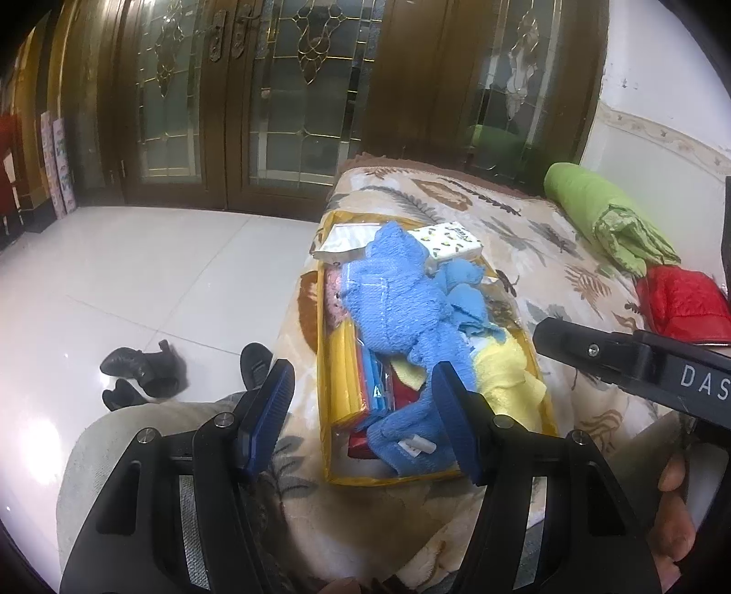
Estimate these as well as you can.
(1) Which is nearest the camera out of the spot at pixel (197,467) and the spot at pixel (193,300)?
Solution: The spot at pixel (197,467).
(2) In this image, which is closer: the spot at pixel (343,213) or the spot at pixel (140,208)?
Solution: The spot at pixel (343,213).
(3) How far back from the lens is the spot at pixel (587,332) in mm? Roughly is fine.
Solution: About 96 mm.
